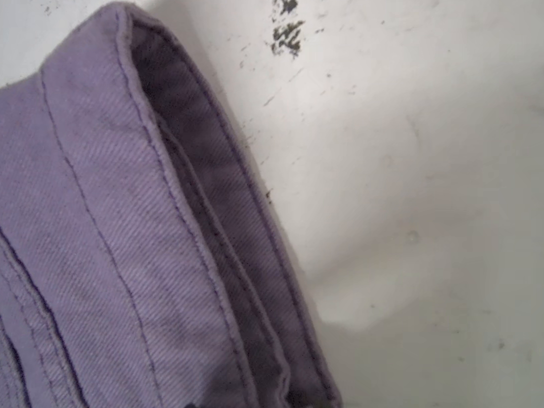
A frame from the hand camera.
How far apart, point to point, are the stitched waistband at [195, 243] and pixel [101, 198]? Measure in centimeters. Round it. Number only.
3
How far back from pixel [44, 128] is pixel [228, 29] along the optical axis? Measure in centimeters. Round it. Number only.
3
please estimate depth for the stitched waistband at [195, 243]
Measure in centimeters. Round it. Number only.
9
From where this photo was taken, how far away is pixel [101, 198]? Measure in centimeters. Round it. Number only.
10
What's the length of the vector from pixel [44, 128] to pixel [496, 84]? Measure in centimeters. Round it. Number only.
14
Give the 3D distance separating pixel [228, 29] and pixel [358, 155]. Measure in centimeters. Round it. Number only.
7
